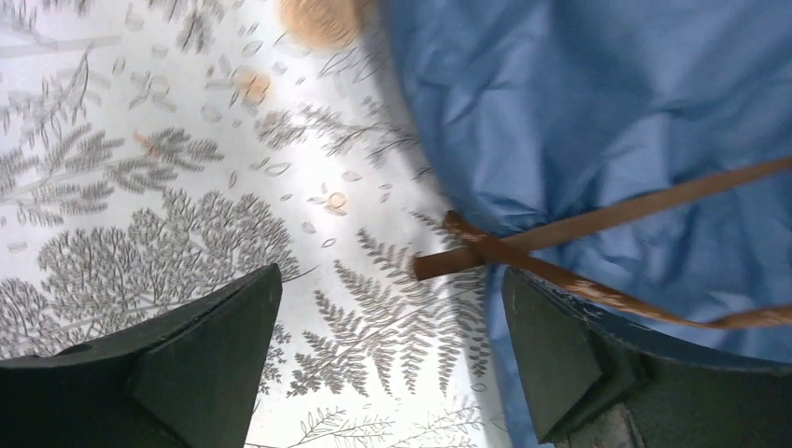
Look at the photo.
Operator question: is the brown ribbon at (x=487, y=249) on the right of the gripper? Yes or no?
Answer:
yes
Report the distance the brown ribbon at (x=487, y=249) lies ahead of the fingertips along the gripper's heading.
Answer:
2.2 centimetres
